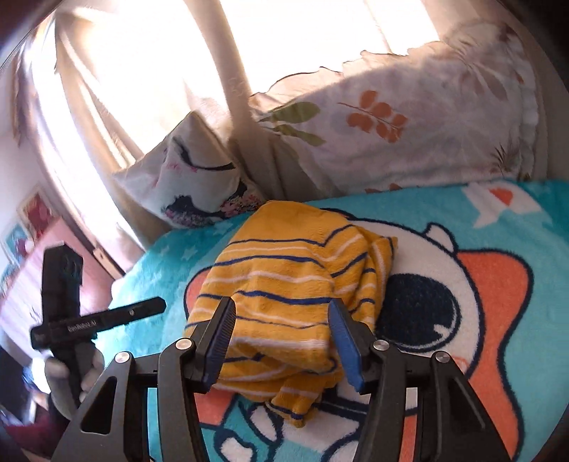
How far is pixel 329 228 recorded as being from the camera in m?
0.24

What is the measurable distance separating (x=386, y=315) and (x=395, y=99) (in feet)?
0.86

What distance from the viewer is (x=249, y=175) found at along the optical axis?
469 mm

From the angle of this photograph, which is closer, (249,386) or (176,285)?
(249,386)

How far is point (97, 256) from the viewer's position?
1.23 m

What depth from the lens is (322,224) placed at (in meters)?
0.26

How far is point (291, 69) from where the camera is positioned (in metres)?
0.27

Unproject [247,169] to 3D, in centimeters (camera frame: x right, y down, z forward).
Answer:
(-7.3, -16.5, 45.6)

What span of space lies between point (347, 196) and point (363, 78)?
21.2 centimetres

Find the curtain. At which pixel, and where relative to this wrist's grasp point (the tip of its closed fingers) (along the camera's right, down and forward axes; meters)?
[117,107], offset (-0.474, -0.436, 0.272)

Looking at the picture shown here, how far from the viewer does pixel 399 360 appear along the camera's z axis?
62 mm

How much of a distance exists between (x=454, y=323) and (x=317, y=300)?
0.14 metres

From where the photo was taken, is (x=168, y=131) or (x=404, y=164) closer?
(x=404, y=164)

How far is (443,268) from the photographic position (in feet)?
0.63

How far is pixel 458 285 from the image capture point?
169 mm

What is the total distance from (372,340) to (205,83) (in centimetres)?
45.9

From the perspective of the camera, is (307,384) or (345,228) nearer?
(307,384)

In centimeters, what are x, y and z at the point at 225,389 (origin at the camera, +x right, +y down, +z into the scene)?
(-5.6, 14.9, 18.3)
